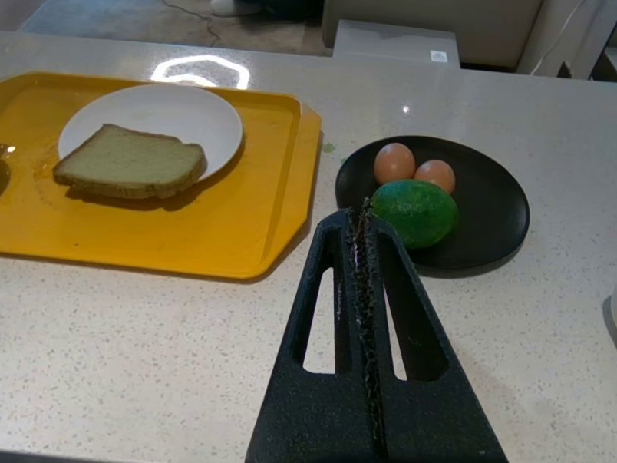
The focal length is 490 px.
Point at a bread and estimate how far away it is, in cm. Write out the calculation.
Position in the image: (128, 163)
Edge pixels: (70, 152), (198, 178)
Apparent size = √((198 − 70)² + (178 − 152)²) = 131 px
Physical size ≈ 14.1 cm
Depth = focal length × physical size / apparent size = 490 × 14.1 / 131 = 52.7 cm
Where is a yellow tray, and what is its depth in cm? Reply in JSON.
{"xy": [216, 230], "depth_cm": 50.5}
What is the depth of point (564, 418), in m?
0.393
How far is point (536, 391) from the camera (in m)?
0.407
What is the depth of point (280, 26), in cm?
251.1
